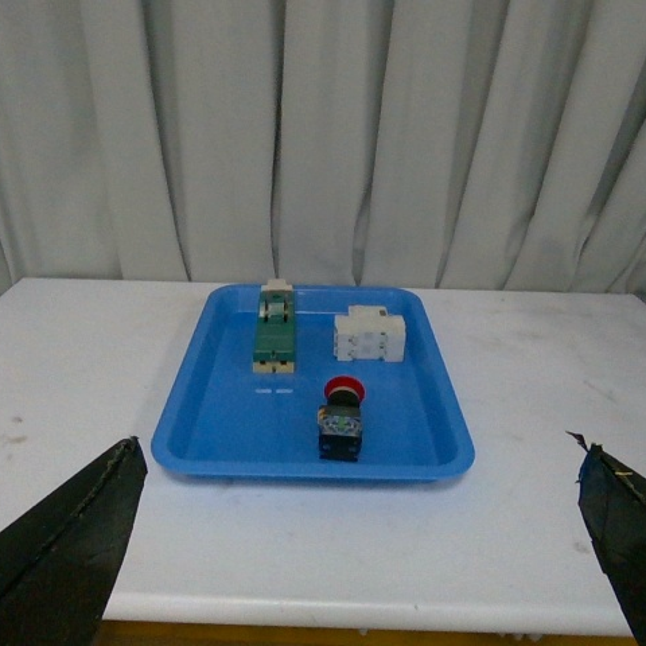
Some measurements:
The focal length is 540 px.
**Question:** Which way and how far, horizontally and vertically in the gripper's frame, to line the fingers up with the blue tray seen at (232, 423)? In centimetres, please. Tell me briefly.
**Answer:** It's 7.6 centimetres left and 25.7 centimetres down.

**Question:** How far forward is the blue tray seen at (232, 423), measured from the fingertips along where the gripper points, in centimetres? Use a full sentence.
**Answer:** Projected onto the approach axis, the distance from the fingertips to the blue tray seen at (232, 423) comes to 31.5 centimetres.

